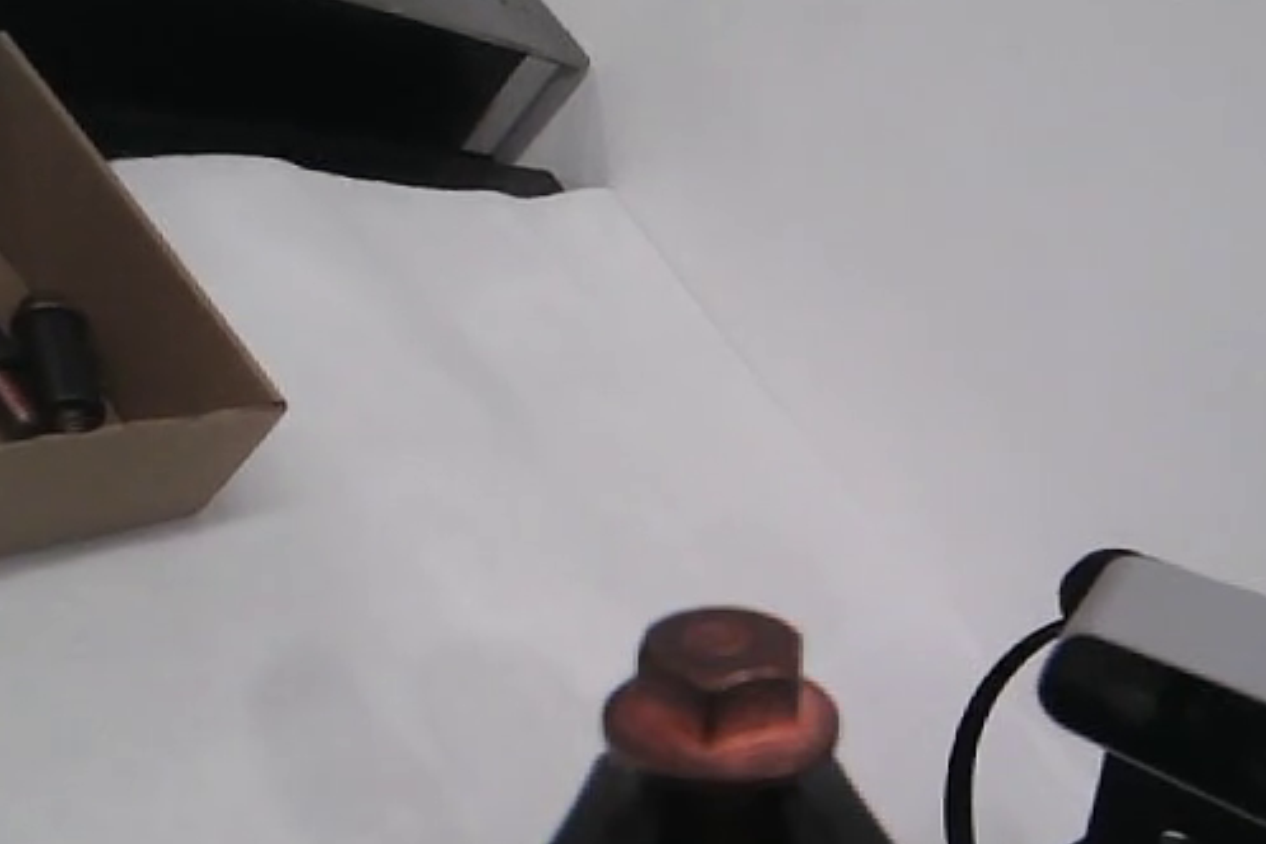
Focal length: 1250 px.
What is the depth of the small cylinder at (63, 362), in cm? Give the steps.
Physical size ~ 1.9 cm
Endpoints: (31, 374), (96, 350)
Size in the image = sqrt((96 - 31)**2 + (374 - 350)**2) = 69 px
Depth = focal length * physical size / size in the image = 1250 * 1.9 / 69 = 34.4 cm
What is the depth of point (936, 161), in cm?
69.5
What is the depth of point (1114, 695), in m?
0.192
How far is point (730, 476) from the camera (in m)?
0.664
